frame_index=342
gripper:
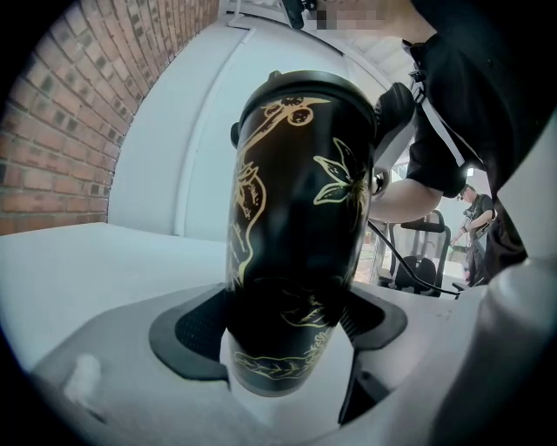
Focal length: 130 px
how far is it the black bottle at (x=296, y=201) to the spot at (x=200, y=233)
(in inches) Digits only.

21.3

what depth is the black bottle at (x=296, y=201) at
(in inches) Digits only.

2.5

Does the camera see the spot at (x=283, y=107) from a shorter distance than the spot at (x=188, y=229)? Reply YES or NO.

YES

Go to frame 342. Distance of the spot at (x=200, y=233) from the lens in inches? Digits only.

19.2

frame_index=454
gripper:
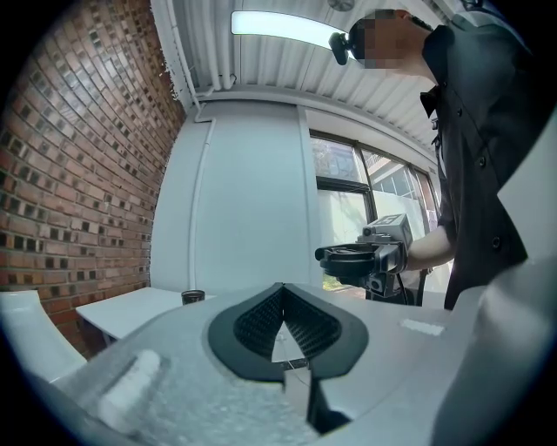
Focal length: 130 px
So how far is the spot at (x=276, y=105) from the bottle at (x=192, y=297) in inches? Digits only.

72.9

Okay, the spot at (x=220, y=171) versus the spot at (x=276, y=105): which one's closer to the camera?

spot at (x=220, y=171)

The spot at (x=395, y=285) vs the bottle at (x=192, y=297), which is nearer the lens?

spot at (x=395, y=285)

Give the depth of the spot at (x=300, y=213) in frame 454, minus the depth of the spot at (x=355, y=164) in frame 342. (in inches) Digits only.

37.2

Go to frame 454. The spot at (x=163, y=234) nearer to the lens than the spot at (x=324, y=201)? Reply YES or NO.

YES

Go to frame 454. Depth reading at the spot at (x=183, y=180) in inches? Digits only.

35.9

